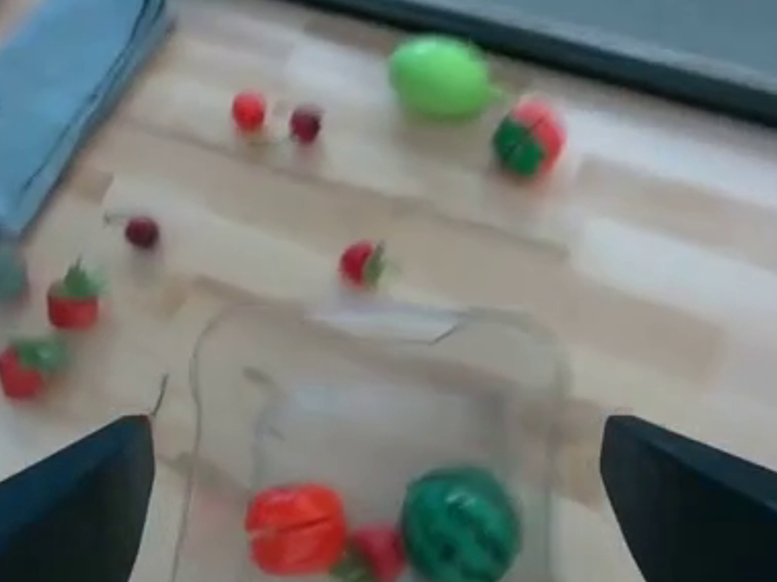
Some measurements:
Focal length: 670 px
If the red fruit at pixel x=294, y=525 stays put, which way does the grey folded cloth at pixel x=40, y=118 go to reach it, right or left? Answer in JSON. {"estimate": "right"}
Is the red fruit at pixel x=294, y=525 less than 5 inches in width? Answer in JSON. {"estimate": true}
To place the red fruit at pixel x=294, y=525 at the striped melon at pixel x=461, y=523, which direction across the image would it travel, left or right? Answer in JSON. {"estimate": "right"}
Camera-relative depth: does the red fruit at pixel x=294, y=525 move closer or farther to get to the grey folded cloth at pixel x=40, y=118? Answer in JSON. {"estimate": "farther"}
Considering only the image's vertical axis, to reach the striped melon at pixel x=461, y=523, which way does the grey folded cloth at pixel x=40, y=118 need to move? Answer in JSON. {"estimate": "down"}
Starting from the red fruit at pixel x=294, y=525, which way in the image do you go to reach the grey folded cloth at pixel x=40, y=118: up or down? Answer in JSON. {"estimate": "up"}
Using the striped melon at pixel x=461, y=523 as the baseline, is the grey folded cloth at pixel x=40, y=118 farther from the camera or closer to it? Answer in JSON. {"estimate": "farther"}
